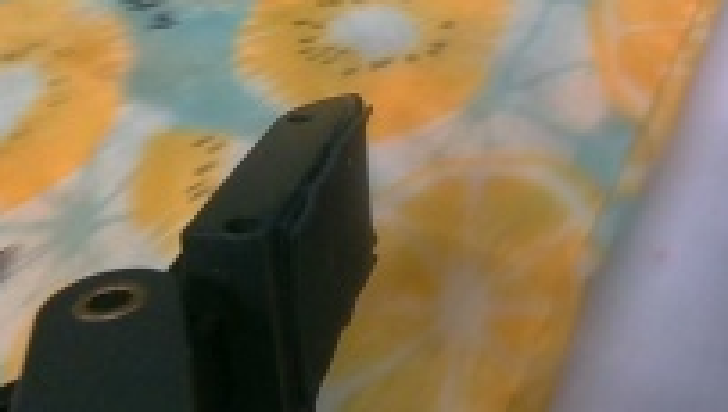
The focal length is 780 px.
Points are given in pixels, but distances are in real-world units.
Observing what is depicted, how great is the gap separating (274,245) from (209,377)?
0.013 metres

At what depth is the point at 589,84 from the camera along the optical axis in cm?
12.3

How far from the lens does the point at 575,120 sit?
121 mm

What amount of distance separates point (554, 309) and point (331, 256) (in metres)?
0.042

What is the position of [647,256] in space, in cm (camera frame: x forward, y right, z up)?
(11.5, 4.3, -0.8)

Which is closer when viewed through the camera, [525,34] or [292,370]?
[292,370]

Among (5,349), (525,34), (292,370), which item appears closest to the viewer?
(292,370)

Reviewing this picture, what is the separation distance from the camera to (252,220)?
0.076 meters

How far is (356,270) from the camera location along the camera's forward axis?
0.093m

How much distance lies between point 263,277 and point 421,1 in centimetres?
8.0

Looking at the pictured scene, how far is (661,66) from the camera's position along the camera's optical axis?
0.122m

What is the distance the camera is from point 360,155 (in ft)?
0.313

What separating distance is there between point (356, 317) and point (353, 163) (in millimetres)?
23

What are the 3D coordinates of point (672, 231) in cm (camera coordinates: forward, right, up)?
(11.5, 4.7, -0.4)

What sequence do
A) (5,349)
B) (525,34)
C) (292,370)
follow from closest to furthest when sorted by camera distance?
(292,370) → (5,349) → (525,34)

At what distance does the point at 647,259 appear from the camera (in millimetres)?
115

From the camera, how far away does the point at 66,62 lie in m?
0.148

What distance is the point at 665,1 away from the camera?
0.414 ft

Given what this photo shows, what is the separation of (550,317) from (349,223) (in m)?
0.038

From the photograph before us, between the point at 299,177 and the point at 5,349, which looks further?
the point at 5,349

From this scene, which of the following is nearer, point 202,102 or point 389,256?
point 389,256

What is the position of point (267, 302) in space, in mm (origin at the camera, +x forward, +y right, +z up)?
(74, -8, -8)

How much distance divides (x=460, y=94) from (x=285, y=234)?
0.060 m
